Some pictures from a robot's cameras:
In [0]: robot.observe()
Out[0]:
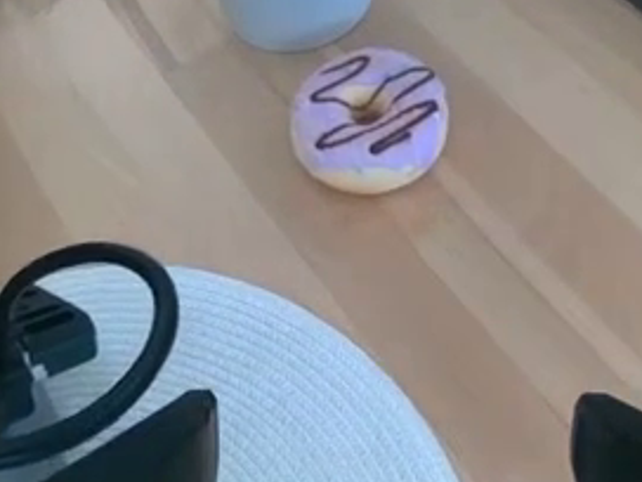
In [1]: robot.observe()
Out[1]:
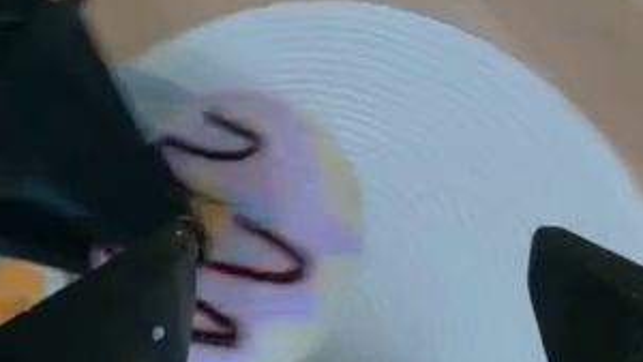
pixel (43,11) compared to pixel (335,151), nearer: pixel (43,11)
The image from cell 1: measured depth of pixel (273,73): 366 millimeters
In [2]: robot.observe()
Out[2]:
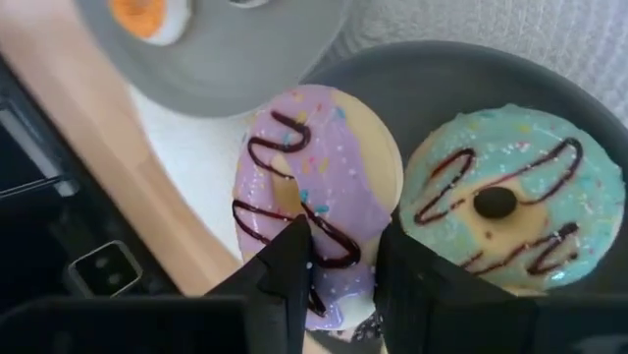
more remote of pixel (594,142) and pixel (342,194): pixel (594,142)
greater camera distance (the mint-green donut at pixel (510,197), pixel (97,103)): pixel (97,103)
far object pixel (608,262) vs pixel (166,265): pixel (166,265)
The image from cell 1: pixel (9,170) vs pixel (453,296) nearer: pixel (9,170)
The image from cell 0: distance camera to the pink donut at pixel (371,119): 399 millimeters
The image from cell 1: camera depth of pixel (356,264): 332 millimeters
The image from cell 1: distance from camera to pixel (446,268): 318 millimeters
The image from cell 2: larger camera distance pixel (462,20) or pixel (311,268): pixel (462,20)
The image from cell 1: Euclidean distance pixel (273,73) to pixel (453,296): 146 millimeters
